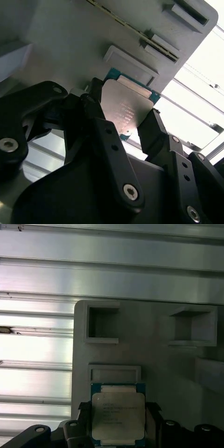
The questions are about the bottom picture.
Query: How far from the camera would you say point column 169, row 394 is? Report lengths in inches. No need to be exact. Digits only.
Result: 8
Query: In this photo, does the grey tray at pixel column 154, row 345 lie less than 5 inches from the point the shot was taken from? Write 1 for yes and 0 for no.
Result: 0
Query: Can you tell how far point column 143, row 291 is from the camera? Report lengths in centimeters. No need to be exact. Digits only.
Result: 22
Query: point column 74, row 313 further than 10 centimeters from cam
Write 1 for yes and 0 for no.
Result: 1
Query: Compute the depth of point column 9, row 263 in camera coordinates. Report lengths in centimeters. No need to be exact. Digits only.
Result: 21
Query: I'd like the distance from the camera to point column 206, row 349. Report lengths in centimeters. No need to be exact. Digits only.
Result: 22
